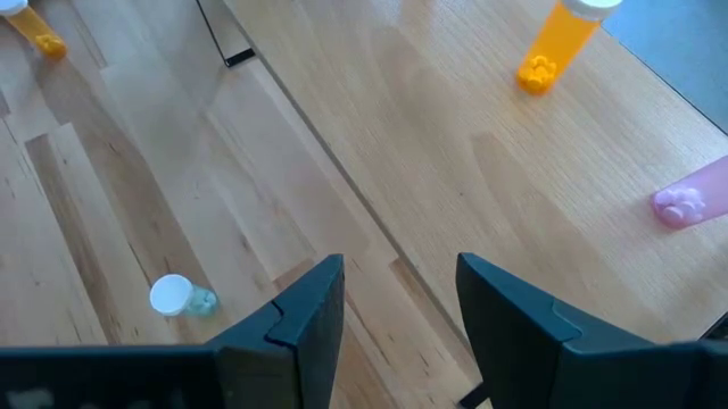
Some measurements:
<question>Should someone who says the magenta bottle at (696,195) appears right of the gripper in the wrist camera view be corrected?
A: no
B: yes</question>
<answer>A</answer>
<question>If the magenta bottle at (696,195) were pushed toward the right edge of the photo, would it get horizontally farther from the orange bottle at (554,40)?
A: no
B: yes</question>
<answer>B</answer>
<question>Which direction, right or left, in the camera's frame, would you tell someone to slide the orange bottle at (554,40) so it sits level with the gripper side to side?
A: right
B: left</question>
<answer>B</answer>
